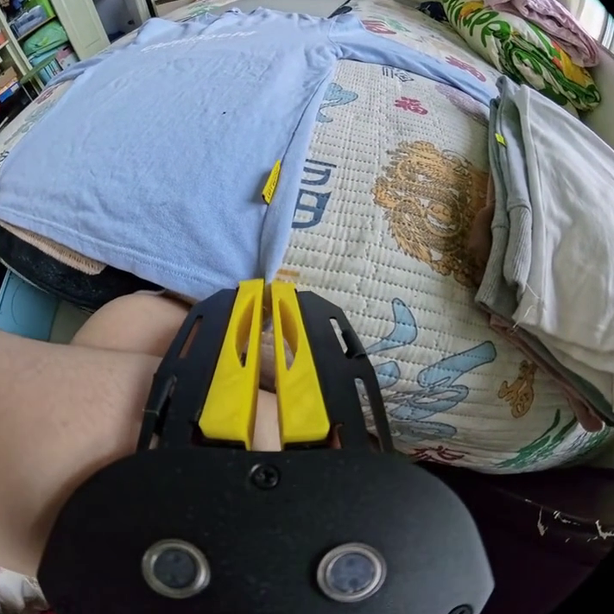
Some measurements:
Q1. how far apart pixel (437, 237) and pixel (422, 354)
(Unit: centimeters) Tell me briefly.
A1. About 19.7 cm apart.

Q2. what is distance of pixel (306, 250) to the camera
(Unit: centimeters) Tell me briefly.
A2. 36.4 cm from the camera.

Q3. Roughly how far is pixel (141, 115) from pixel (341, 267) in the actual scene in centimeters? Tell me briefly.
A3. The distance is about 56.6 cm.

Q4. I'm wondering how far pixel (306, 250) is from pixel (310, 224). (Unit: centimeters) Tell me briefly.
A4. It comes to 4.5 cm.

